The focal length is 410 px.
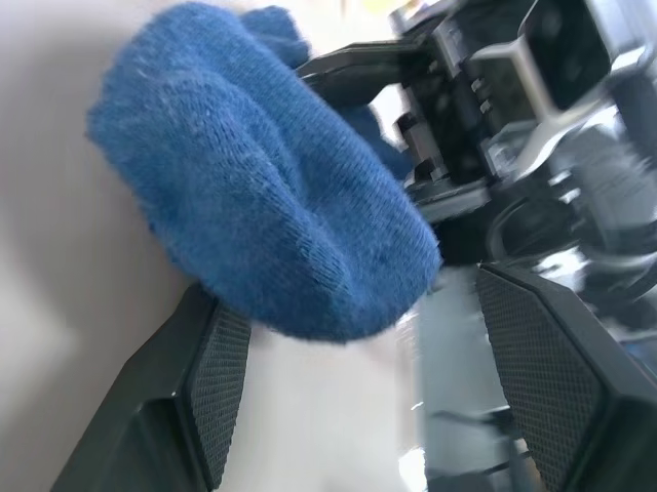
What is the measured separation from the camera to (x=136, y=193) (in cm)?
7.3

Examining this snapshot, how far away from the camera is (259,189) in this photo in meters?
0.067

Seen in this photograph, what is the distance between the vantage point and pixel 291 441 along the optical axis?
0.105 meters

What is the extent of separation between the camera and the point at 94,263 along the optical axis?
0.081 metres

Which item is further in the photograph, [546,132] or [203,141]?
[546,132]

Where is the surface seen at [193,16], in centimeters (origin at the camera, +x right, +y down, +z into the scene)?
(-2.8, -4.8, 8.3)

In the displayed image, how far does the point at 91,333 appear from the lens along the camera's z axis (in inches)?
3.06

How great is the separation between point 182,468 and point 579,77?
152mm

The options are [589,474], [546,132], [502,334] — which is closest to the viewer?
[589,474]

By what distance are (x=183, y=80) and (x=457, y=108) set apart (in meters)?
0.123

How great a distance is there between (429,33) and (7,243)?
0.161 metres

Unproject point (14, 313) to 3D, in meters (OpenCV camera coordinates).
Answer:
(-0.055, 0.012, 0.070)

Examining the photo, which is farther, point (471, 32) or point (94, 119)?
point (471, 32)

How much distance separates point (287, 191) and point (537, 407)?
0.193 feet

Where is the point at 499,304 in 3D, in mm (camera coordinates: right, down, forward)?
(38, 13, 89)

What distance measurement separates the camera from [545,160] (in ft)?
0.606

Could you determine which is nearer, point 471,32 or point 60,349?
point 60,349

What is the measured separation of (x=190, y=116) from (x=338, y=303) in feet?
0.133

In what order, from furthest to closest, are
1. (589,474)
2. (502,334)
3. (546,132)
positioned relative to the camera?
(546,132) > (502,334) > (589,474)

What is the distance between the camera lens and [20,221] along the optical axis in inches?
2.92

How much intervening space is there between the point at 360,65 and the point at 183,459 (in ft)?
0.473

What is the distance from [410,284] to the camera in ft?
0.270

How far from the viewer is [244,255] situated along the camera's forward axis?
2.75 inches
